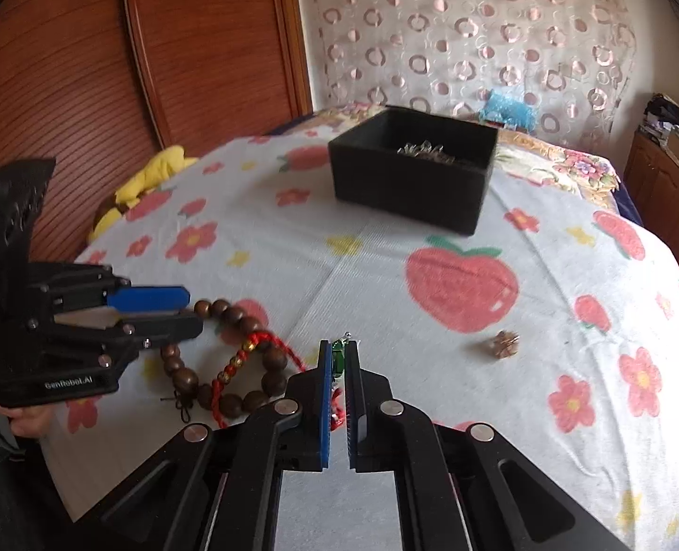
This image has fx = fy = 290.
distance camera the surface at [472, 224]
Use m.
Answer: 0.200 m.
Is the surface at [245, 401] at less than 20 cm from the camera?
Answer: yes
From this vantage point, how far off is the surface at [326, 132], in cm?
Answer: About 103.7 cm.
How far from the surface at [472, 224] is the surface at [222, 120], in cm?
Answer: It comes to 104.3 cm.
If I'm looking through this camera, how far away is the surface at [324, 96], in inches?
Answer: Roughly 80.2 in from the viewpoint.
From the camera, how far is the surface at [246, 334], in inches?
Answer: About 6.3 in from the camera.
